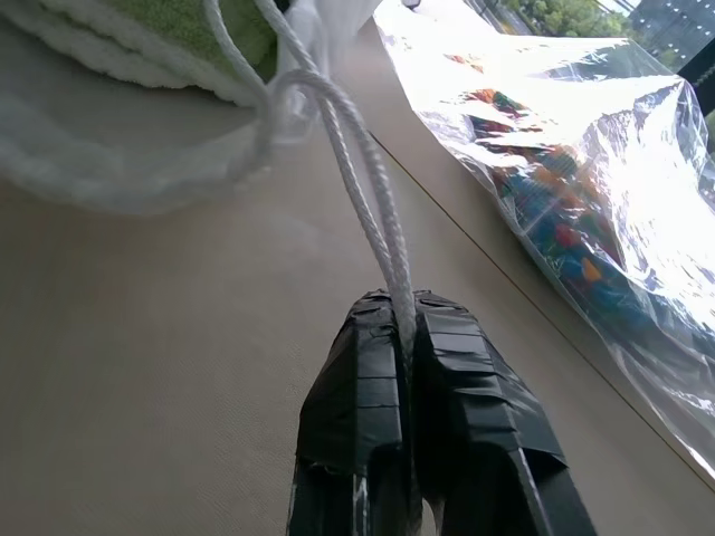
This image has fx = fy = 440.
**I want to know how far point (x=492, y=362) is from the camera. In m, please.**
Its depth is about 0.066 m.

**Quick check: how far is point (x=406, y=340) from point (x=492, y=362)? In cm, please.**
Just about 1.4 cm.

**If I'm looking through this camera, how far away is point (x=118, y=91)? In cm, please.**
About 14.6 cm from the camera.

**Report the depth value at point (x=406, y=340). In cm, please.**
7.4 cm from the camera.

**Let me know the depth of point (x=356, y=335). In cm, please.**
7.0 cm from the camera.

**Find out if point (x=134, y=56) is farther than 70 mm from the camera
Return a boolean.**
true

